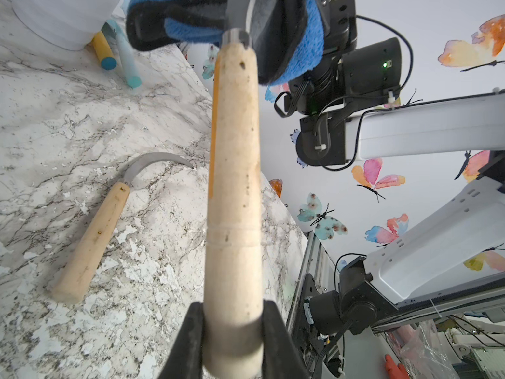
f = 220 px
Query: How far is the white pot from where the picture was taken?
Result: 28.9 centimetres
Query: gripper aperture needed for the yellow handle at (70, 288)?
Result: 2.2 centimetres
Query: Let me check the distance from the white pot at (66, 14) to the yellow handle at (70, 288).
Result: 32.2 centimetres
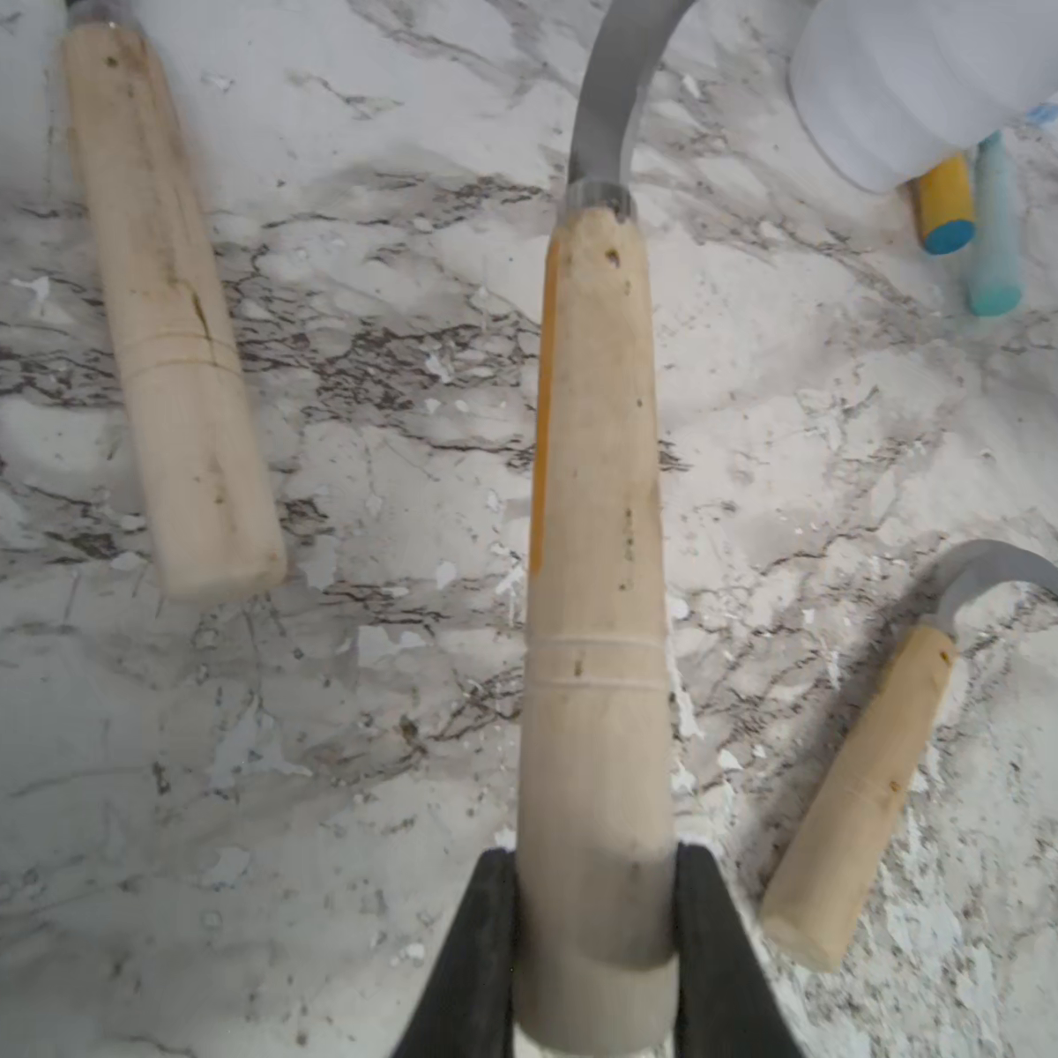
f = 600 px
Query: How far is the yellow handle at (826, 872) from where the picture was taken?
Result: 17.4 centimetres
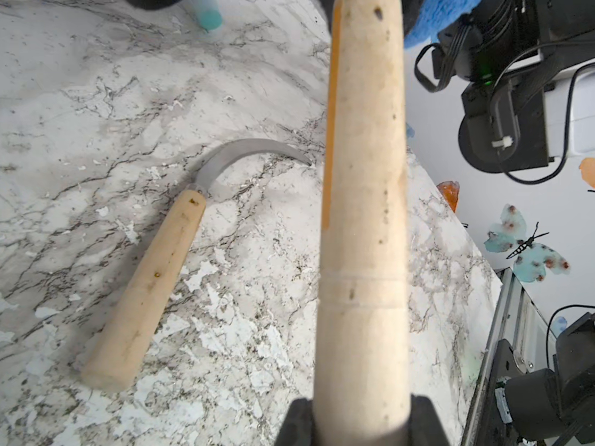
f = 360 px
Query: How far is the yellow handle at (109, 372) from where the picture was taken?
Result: 17.0 centimetres
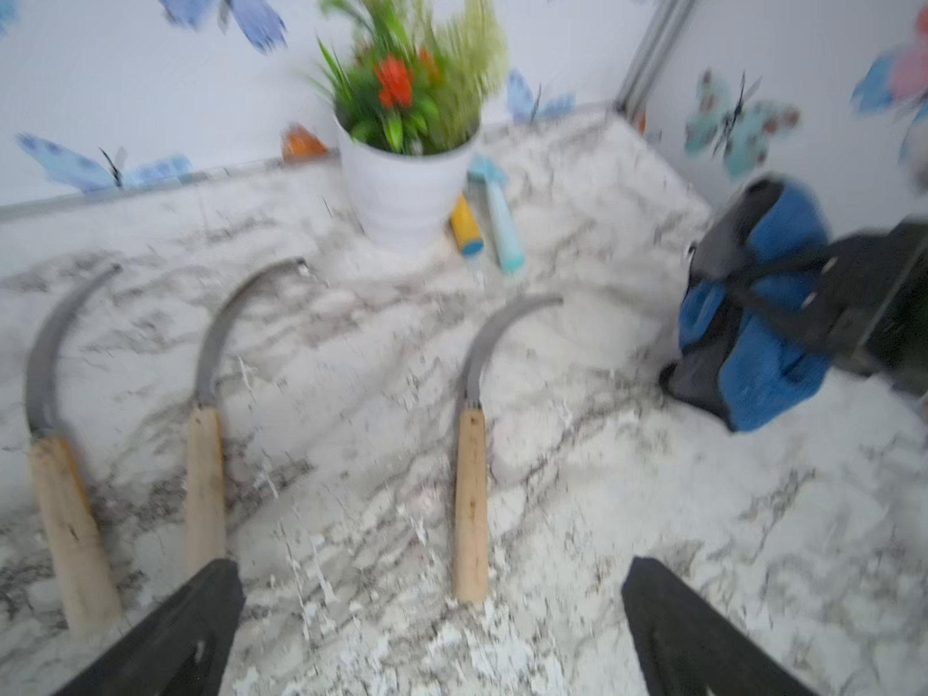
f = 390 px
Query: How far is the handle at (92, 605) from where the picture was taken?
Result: 23.0 centimetres
